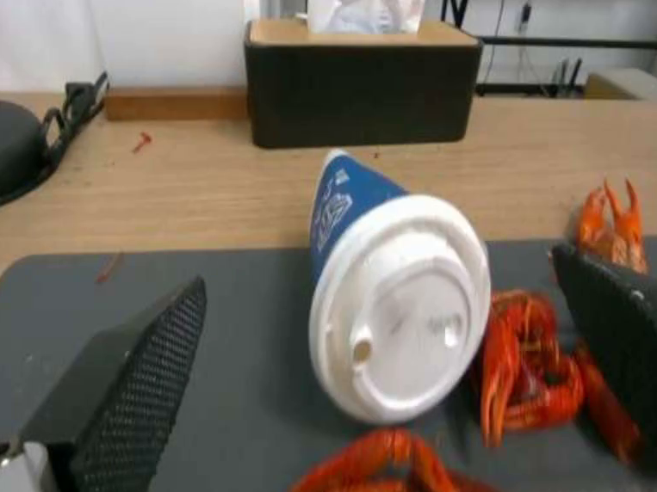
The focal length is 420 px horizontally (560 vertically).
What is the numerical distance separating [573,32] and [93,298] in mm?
2994

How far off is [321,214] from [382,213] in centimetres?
6.6

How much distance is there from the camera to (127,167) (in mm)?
385

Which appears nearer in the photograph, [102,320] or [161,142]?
[102,320]

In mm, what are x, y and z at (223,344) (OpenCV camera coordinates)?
(-61, 44, 249)

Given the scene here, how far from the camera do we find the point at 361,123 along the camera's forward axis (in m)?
0.41

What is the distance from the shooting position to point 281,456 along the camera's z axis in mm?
205

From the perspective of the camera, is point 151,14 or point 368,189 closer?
point 368,189

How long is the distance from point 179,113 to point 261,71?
0.408 feet

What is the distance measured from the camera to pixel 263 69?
0.38 meters

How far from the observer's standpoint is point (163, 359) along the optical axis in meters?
0.10

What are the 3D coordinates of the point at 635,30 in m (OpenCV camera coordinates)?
(1.949, -1.025, 2.555)

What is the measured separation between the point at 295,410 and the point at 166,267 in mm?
131

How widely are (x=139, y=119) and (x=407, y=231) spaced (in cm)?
37.5

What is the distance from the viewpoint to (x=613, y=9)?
248.0 cm

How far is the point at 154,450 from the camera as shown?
0.304ft

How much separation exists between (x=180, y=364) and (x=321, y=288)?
0.08m

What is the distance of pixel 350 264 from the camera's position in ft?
0.57

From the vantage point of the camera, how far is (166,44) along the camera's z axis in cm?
43.7

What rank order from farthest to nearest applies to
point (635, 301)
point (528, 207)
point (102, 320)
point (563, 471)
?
1. point (528, 207)
2. point (102, 320)
3. point (563, 471)
4. point (635, 301)

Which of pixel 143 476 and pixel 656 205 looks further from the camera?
pixel 656 205

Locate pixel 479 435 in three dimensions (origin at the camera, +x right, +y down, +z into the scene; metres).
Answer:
(0.075, 0.070, 0.205)

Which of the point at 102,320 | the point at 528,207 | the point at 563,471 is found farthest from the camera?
the point at 528,207
